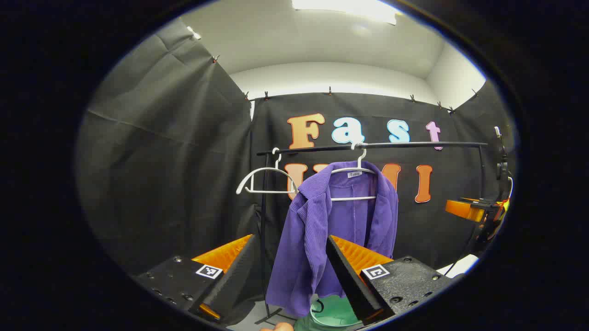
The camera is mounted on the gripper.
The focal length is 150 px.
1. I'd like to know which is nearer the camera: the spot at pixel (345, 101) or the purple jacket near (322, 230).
The purple jacket near (322, 230), I think.
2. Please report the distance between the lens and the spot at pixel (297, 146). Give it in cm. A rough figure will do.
Roughly 107 cm.
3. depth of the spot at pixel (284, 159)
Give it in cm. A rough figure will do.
It's about 104 cm away.
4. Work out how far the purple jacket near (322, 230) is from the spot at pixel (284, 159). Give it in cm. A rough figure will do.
Best guess: 78 cm.
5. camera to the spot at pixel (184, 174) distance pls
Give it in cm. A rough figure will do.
50 cm.
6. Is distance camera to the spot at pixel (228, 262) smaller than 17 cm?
yes
